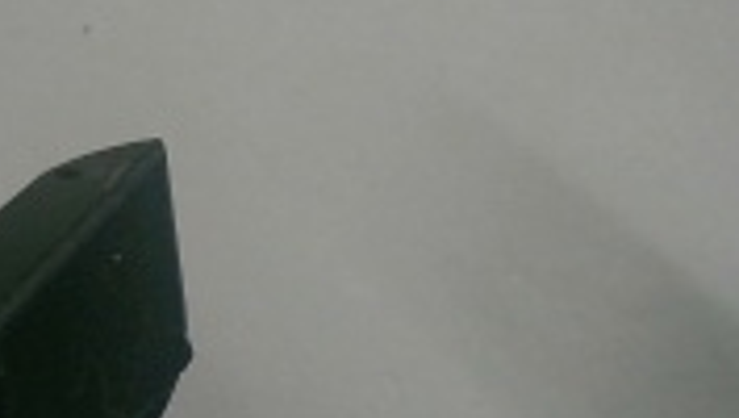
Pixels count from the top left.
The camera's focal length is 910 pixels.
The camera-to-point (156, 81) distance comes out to 192 mm.
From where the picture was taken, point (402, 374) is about 149 mm away.
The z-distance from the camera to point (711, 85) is 152 mm.
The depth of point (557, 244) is 150 mm.
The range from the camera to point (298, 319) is 159 mm.
